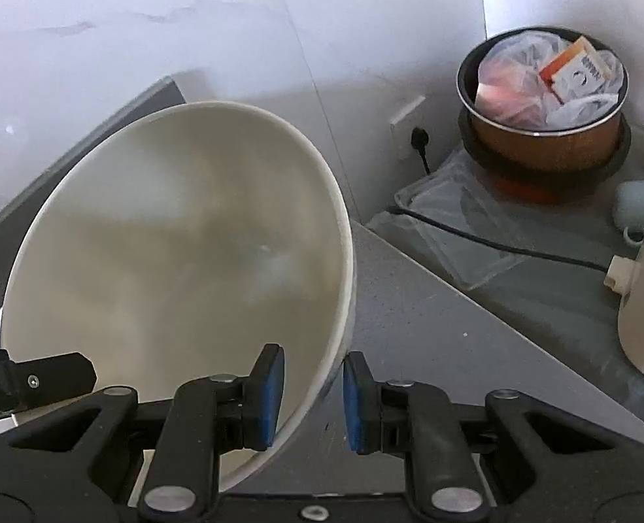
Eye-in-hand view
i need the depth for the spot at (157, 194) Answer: It's roughly 19.2 centimetres from the lens.
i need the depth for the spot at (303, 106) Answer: It's roughly 60.6 centimetres from the lens.
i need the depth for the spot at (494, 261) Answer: It's roughly 58.0 centimetres from the lens.
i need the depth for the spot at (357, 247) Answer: It's roughly 33.0 centimetres from the lens.
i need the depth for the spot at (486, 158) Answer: It's roughly 60.2 centimetres from the lens.
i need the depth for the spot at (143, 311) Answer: It's roughly 19.8 centimetres from the lens.
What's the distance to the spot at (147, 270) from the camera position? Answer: The depth is 20.0 centimetres.
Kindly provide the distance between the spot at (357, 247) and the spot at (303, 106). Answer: 33.8 centimetres
